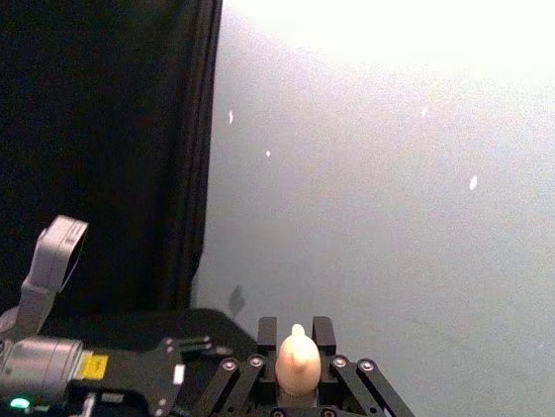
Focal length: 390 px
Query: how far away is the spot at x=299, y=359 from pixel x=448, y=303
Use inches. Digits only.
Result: 15.1
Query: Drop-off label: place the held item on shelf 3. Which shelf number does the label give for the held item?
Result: The label says shelf 3.
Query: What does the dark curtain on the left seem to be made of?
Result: It seems to be made of black fabric.
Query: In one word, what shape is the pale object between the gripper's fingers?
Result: Oval
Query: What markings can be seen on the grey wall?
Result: The grey wall has a few small white spots scattered across it.
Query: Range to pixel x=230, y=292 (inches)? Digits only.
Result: 34.7
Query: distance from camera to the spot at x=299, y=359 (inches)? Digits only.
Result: 5.0
